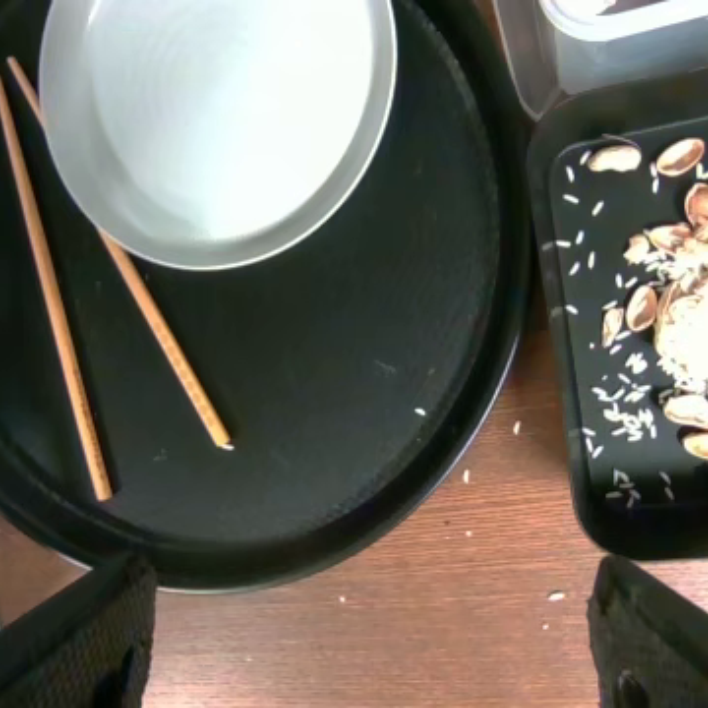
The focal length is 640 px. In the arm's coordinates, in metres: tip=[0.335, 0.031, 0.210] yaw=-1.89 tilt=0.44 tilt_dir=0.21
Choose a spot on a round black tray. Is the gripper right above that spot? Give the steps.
Round black tray: pixel (349, 335)
Going straight down, the gripper lands at: (474, 408)
Error right in the picture ≈ -0.062 m
Error up in the picture ≈ 0.032 m
Picture right, in the arm's axes = (cos(yaw), sin(yaw)) = (cos(-1.89), sin(-1.89)) = (-0.314, -0.949)
Picture up, in the arm's axes = (-sin(yaw), cos(yaw)) = (0.949, -0.314)
Move = error right × picture right + error up × picture up = -0.062 × (-0.314, -0.949) + 0.032 × (0.949, -0.314) = (0.050, 0.049) m
Goal = tip + move = (0.335, 0.031) + (0.050, 0.049) = (0.385, 0.080) m
Length of the move = √(0.050² + 0.049²) = 0.070 m
Lined up (within 0.02 m)? 0.070 ≥ 0.02, so no
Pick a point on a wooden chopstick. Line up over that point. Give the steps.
Wooden chopstick: pixel (61, 331)
Going straight down, the gripper lands at: (474, 408)
Error right in the picture ≈ -0.227 m
Error up in the picture ≈ 0.033 m
Picture right, in the arm's axes = (cos(yaw), sin(yaw)) = (cos(-1.89), sin(-1.89)) = (-0.314, -0.949)
Picture up, in the arm's axes = (-sin(yaw), cos(yaw)) = (0.949, -0.314)
Move = error right × picture right + error up × picture up = -0.227 × (-0.314, -0.949) + 0.033 × (0.949, -0.314) = (0.103, 0.205) m
Goal = tip + move = (0.335, 0.031) + (0.103, 0.205) = (0.438, 0.236) m
Length of the move = √(0.103² + 0.205²) = 0.229 m
Lined up before moving (within 0.02 m)? 0.229 ≥ 0.02, so no
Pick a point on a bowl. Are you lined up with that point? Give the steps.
Bowl: pixel (219, 97)
Going straight down, the gripper lands at: (474, 408)
Error right in the picture ≈ -0.131 m
Error up in the picture ≈ 0.153 m
Picture right, in the arm's axes = (cos(yaw), sin(yaw)) = (cos(-1.89), sin(-1.89)) = (-0.314, -0.949)
Picture up, in the arm's axes = (-sin(yaw), cos(yaw)) = (0.949, -0.314)
Move = error right × picture right + error up × picture up = -0.131 × (-0.314, -0.949) + 0.153 × (0.949, -0.314) = (0.186, 0.076) m
Goal = tip + move = (0.335, 0.031) + (0.186, 0.076) = (0.521, 0.107) m
Length of the move = √(0.186² + 0.076²) = 0.201 m
Lined up (within 0.02 m)? 0.201 ≥ 0.02, so no
